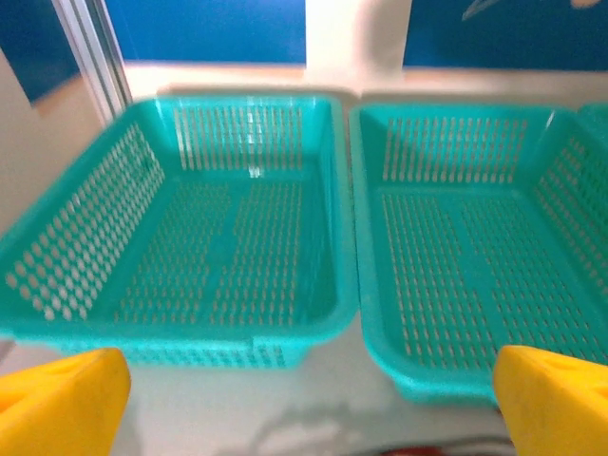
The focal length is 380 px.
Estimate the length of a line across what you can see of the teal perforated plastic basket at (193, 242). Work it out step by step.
True size ≈ 26.1 cm
Edge pixels: (9, 232), (352, 232)
Size in pixels = 352 − 9 = 343 px
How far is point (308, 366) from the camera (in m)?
0.308
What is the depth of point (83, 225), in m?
0.345
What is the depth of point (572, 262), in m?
0.377
